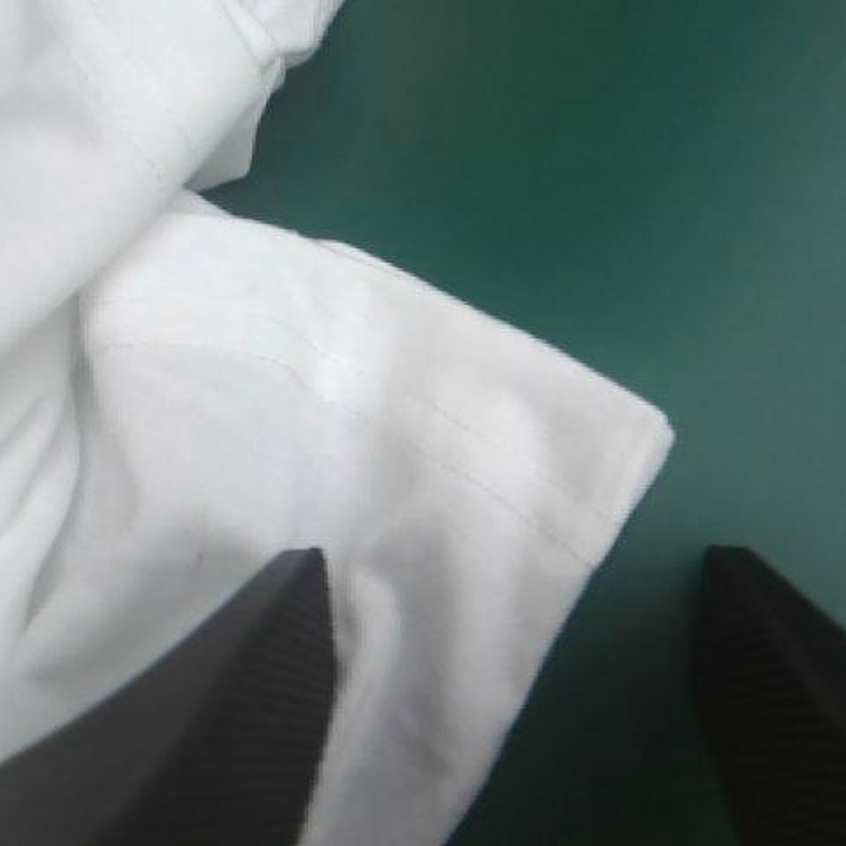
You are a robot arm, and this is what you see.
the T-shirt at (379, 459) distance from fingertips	2.9cm
